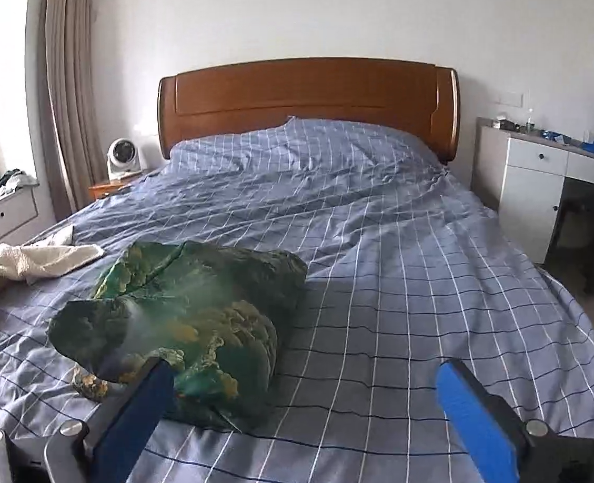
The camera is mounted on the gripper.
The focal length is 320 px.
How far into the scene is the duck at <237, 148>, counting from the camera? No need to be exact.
I can't spot any duck.
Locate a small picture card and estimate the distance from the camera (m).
I can't tell, because I don't see any small picture card.
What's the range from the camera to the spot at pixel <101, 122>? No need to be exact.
About 2.01m.
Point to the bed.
<414, 320>
